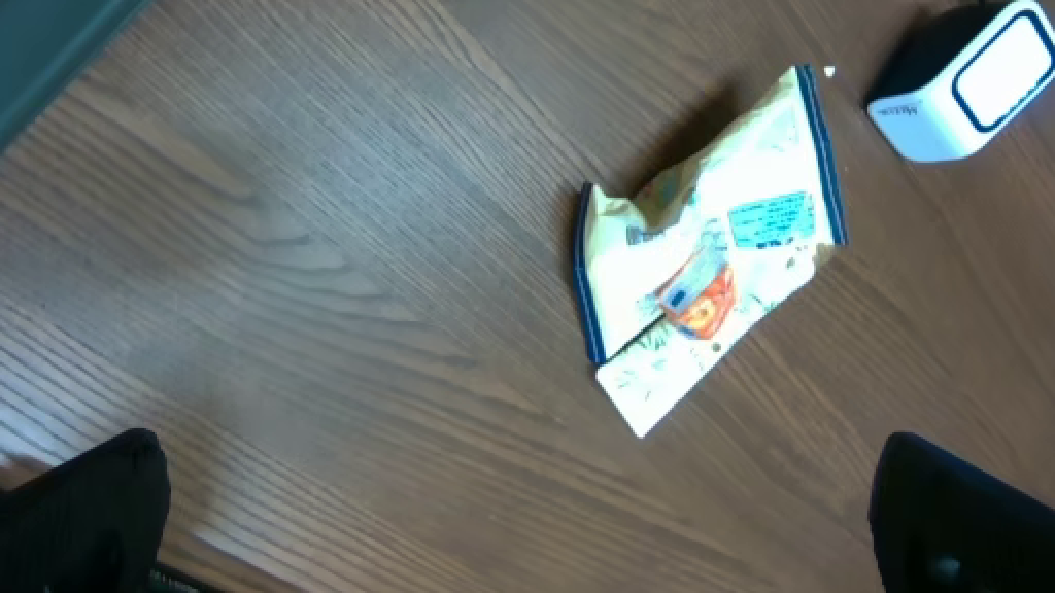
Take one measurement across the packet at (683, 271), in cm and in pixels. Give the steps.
Real size ≈ 21.4 cm
Opposite edges: (584, 328), (838, 183)
Size in pixels = sqrt((838 - 584)^2 + (328 - 183)^2) = 292 px
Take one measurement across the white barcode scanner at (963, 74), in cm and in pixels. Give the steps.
Real size ≈ 10.6 cm
Opposite edges: (909, 37), (1018, 113)
Size in pixels = sqrt((1018 - 909)^2 + (113 - 37)^2) = 133 px
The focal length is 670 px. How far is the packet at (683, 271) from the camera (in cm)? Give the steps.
Distance from the camera = focal length * real size / size in pixels = 670 * 21.4 / 292 = 49.1 cm
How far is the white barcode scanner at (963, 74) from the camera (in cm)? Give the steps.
Distance from the camera = focal length * real size / size in pixels = 670 * 10.6 / 133 = 53.4 cm
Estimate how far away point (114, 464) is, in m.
0.08
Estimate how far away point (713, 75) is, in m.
0.51
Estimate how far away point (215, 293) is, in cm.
38.6
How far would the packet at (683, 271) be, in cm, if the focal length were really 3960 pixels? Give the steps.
Distance from the camera = focal length * real size / size in pixels = 3960 * 21.4 / 292 = 290.2 cm
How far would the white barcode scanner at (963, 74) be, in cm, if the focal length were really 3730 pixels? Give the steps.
Distance from the camera = focal length * real size / size in pixels = 3730 * 10.6 / 133 = 297.3 cm
